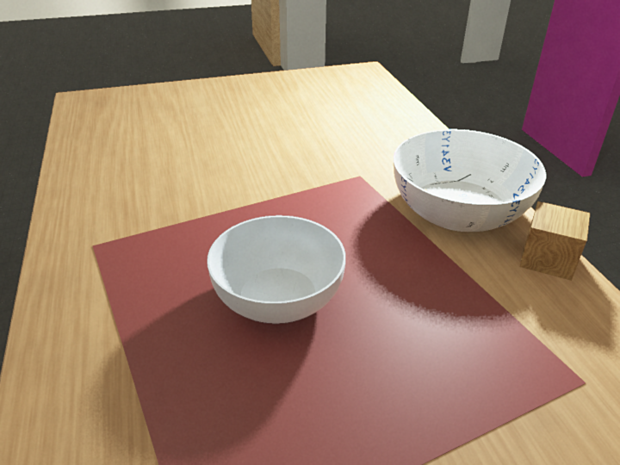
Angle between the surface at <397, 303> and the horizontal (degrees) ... 0
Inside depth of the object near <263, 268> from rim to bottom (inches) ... 2.0
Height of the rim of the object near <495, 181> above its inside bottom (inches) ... 2.4
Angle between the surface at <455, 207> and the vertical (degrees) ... 4
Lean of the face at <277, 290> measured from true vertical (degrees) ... 90
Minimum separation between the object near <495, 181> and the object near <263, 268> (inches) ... 4.8
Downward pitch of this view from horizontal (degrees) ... 37
